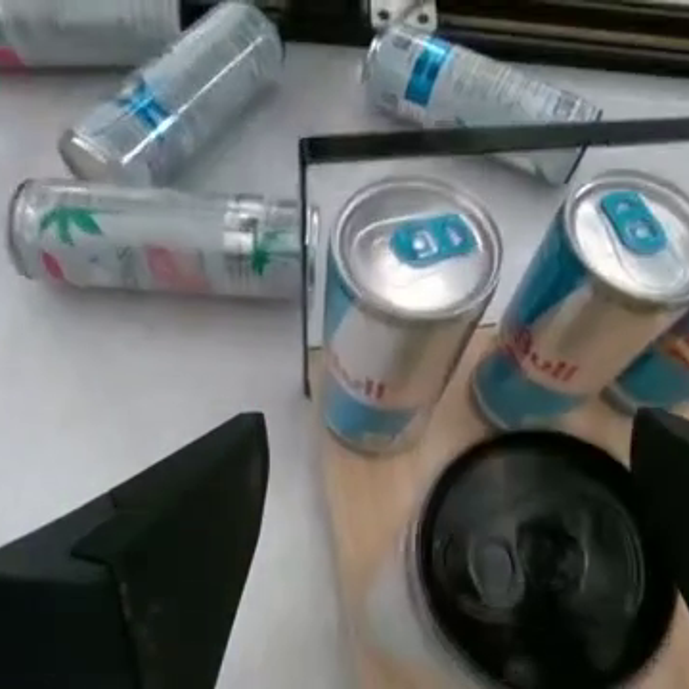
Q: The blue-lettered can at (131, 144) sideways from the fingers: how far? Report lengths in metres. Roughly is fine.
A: Left 0.16 metres.
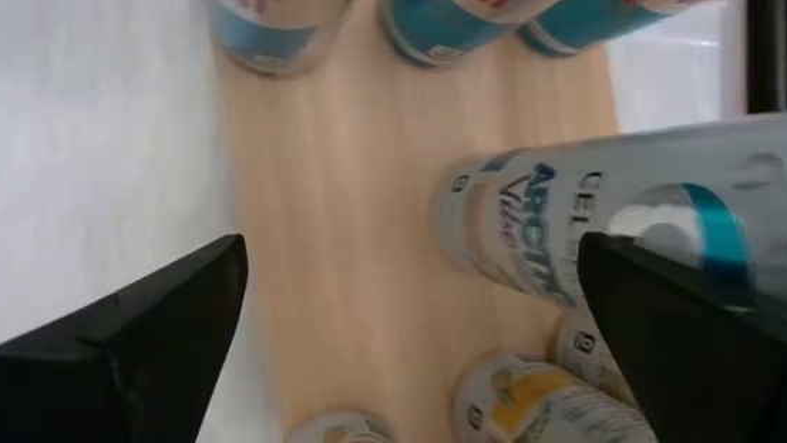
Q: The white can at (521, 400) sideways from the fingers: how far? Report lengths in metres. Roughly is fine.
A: Right 0.05 metres.
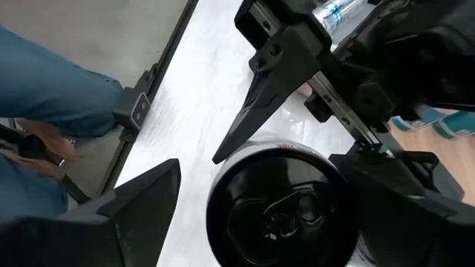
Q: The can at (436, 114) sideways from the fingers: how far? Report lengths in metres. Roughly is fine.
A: Right 0.26 metres.
